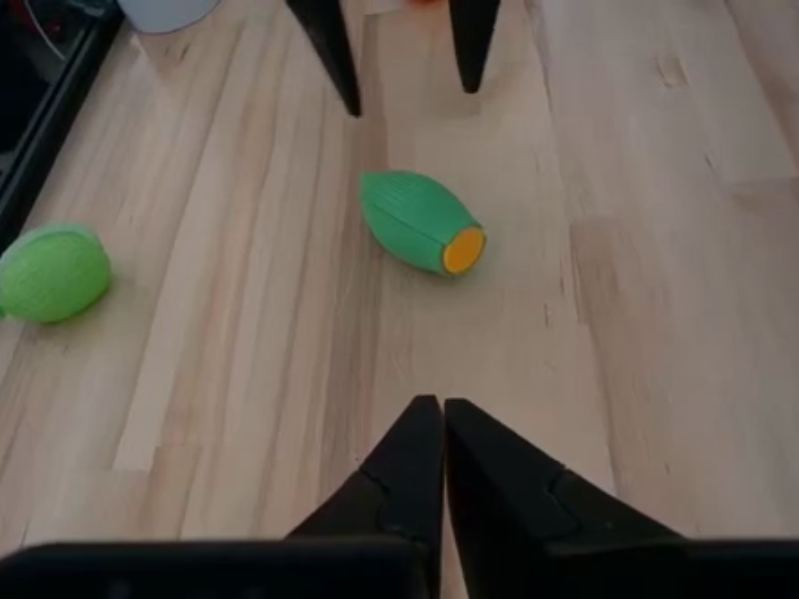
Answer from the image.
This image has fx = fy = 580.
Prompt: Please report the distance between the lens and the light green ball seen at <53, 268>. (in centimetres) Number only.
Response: 34.9

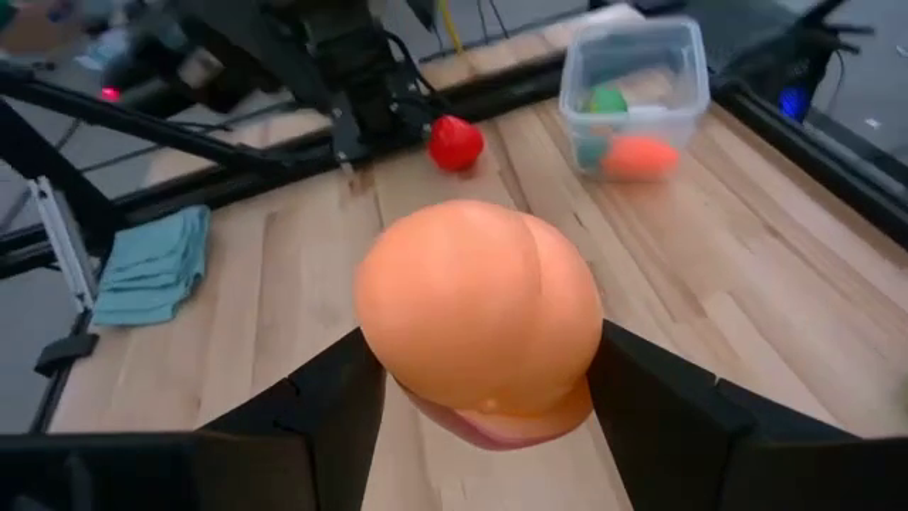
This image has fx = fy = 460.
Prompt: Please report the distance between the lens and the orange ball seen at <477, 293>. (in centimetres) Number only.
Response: 7.8

